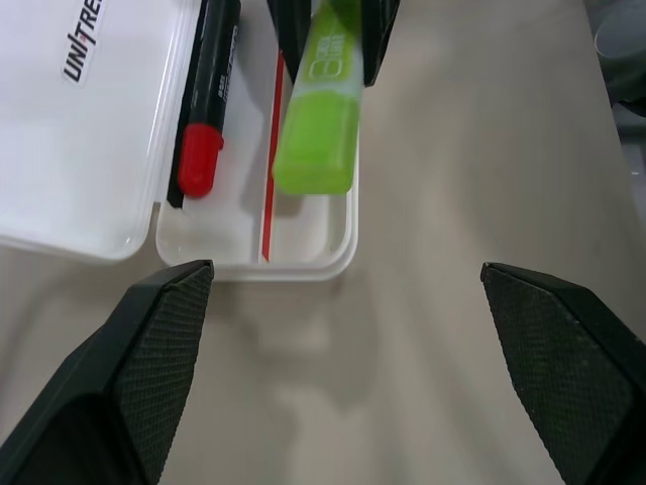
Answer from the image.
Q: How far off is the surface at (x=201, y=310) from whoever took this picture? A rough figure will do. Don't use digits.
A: ten centimetres
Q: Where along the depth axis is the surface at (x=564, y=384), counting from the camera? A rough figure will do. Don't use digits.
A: seven centimetres
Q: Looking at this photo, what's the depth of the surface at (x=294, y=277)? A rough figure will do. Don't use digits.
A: seventeen centimetres
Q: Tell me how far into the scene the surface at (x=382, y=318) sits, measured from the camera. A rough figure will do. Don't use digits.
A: seventeen centimetres
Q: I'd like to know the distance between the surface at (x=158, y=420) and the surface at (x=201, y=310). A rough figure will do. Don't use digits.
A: three centimetres
